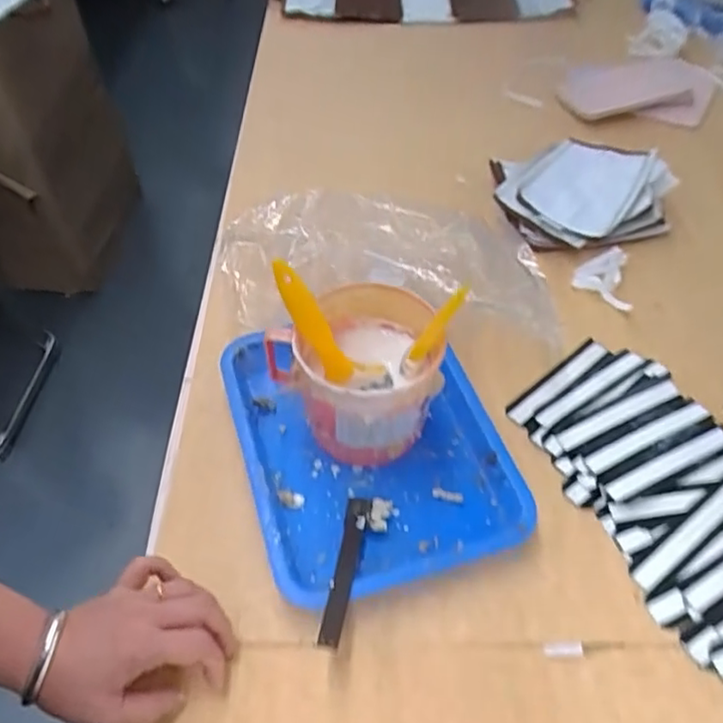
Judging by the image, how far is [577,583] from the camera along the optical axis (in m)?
0.524

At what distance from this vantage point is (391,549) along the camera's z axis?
0.542 meters

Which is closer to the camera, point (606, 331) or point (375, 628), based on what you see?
point (375, 628)

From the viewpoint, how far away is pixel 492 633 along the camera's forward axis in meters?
0.495

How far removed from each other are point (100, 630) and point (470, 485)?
1.048 ft

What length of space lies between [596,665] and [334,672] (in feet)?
0.644

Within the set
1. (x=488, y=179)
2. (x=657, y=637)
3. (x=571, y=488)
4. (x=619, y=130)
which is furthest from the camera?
(x=619, y=130)

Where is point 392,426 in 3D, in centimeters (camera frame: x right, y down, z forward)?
(2.6, 5.3, 53.0)

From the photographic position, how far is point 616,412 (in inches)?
23.99

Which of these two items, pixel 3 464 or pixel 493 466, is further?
pixel 3 464

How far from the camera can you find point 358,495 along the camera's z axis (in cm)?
57.3

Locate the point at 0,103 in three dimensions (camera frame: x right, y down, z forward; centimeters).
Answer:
(-68.3, -48.8, 122.1)

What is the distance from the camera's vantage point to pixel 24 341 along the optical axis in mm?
1477

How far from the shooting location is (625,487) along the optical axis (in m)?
0.563

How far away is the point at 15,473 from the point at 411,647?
49.02 inches

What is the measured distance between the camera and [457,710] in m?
0.465

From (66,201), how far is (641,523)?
1314 mm

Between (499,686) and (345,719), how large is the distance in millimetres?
115

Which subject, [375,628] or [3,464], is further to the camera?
[3,464]

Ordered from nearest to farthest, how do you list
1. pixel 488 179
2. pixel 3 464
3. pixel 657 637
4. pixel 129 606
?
pixel 129 606
pixel 657 637
pixel 488 179
pixel 3 464

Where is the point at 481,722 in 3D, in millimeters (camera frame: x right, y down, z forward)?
(85, 258, 461)

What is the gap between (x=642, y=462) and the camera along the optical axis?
576mm

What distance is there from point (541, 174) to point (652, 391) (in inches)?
11.95
